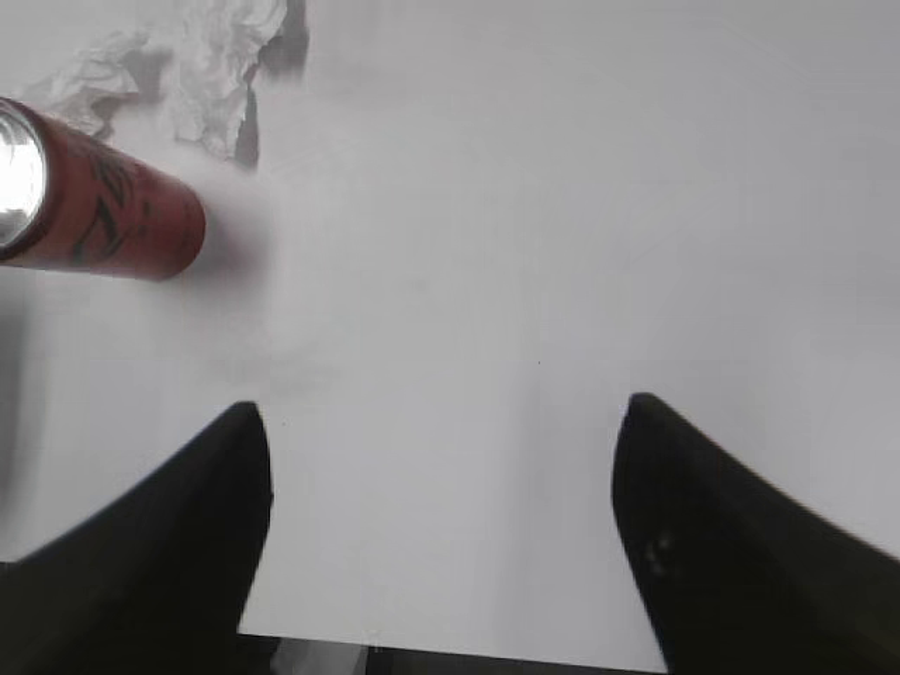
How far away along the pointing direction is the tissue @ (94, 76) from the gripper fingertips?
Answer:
10 inches
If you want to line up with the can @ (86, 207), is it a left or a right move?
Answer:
Left
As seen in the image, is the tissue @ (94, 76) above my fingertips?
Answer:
Yes
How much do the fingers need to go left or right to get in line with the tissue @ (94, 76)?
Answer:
7 inches to the left
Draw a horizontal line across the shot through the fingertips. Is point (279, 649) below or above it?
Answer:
Below
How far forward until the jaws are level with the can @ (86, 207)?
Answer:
6 inches
